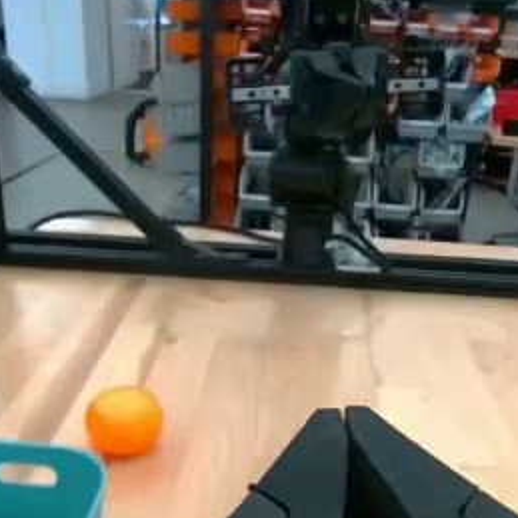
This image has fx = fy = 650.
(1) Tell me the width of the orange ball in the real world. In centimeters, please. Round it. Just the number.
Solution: 5
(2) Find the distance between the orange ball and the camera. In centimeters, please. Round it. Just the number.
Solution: 43
